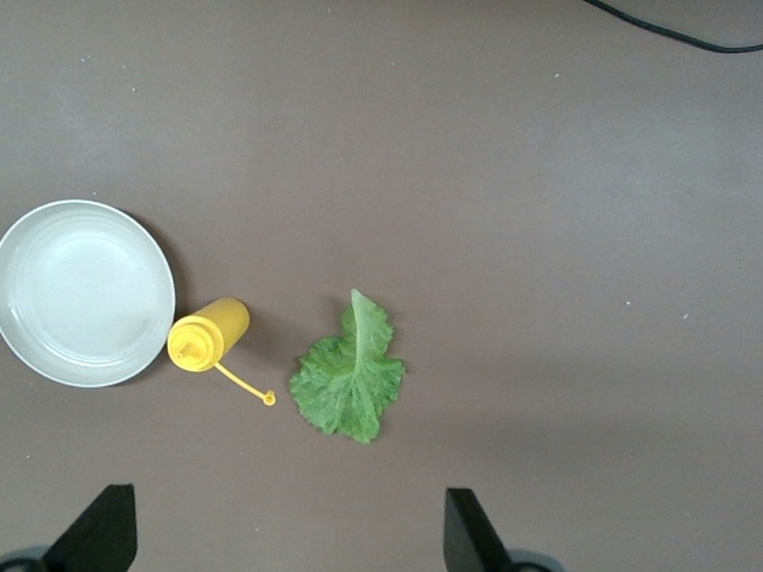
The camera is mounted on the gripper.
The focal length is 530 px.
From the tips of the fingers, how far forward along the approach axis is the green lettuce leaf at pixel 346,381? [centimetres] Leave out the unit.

39.3

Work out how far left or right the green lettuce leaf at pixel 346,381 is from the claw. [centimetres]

3.2 to the right

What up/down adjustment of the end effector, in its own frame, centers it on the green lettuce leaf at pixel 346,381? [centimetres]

6.4 down

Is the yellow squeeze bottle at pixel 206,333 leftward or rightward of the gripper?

left

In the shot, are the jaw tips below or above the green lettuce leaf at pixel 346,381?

Below

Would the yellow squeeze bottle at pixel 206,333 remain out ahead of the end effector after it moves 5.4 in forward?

Yes

